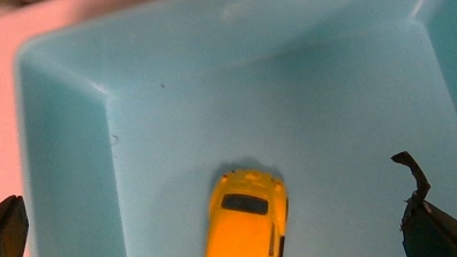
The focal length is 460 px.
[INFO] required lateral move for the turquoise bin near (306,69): Right
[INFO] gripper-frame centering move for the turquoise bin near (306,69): Right by 3.2 in and down by 2.3 in
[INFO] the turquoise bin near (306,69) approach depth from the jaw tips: 7.3 in
